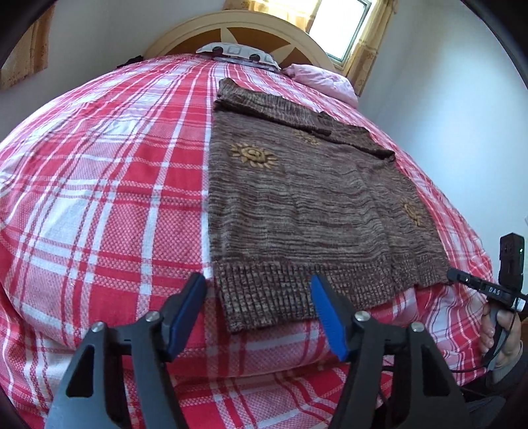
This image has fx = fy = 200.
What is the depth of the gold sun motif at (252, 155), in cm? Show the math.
Real size ~ 5.4 cm
Endpoints: (230, 149), (276, 163)
Size in the image = sqrt((276 - 230)**2 + (163 - 149)**2) = 48 px
Distance = focal length * real size / size in the image = 200 * 5.4 / 48 = 22.5 cm
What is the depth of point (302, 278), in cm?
13.3
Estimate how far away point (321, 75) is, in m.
1.190
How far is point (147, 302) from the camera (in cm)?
10.0
